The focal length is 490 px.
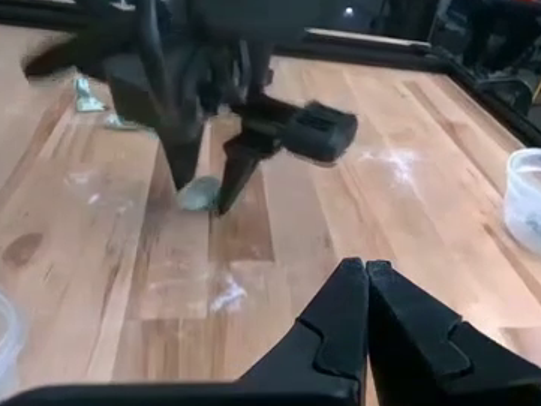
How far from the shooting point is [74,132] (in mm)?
444

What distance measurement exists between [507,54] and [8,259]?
2832 millimetres

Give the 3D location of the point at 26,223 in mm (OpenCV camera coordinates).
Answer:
(-156, 13, 332)

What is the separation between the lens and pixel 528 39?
2.491 meters

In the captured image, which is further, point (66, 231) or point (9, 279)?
point (66, 231)

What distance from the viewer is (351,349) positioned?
0.065 metres

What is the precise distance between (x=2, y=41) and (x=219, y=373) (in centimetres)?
53.5

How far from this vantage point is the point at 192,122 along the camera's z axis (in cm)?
25.7

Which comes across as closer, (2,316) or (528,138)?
(2,316)

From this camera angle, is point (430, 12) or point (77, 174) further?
point (430, 12)

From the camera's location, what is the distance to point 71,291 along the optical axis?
28.8 cm

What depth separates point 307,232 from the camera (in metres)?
0.357

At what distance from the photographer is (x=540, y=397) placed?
35 millimetres

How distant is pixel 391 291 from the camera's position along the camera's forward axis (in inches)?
3.36

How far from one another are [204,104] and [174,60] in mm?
36

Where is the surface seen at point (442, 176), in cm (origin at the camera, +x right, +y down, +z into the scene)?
(16.8, -2.6, 45.6)

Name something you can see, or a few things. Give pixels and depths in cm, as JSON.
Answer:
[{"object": "packet", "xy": [200, 194], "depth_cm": 38.2}]

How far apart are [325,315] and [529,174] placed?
15.49 inches
